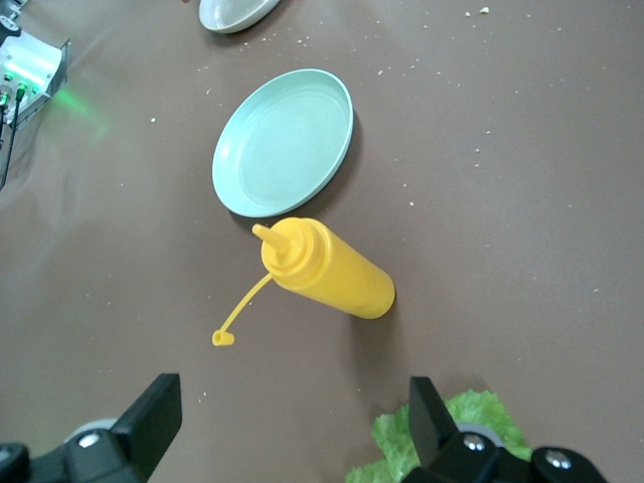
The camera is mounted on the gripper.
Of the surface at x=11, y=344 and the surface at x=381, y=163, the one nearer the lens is the surface at x=381, y=163.
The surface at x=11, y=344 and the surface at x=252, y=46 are 0.622 m apart.
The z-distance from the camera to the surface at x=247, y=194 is 0.480 m.
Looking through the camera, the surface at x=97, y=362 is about 0.518 m away.
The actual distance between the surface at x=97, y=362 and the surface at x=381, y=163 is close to 0.453 m.
